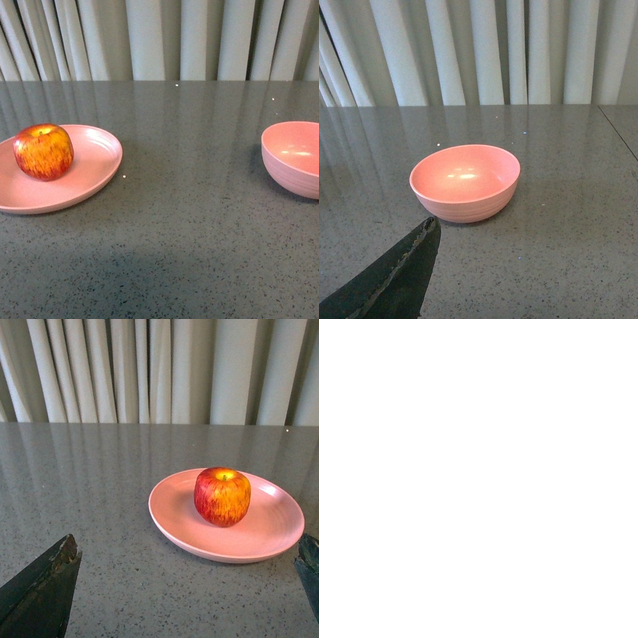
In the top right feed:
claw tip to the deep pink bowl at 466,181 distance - 11.9 in
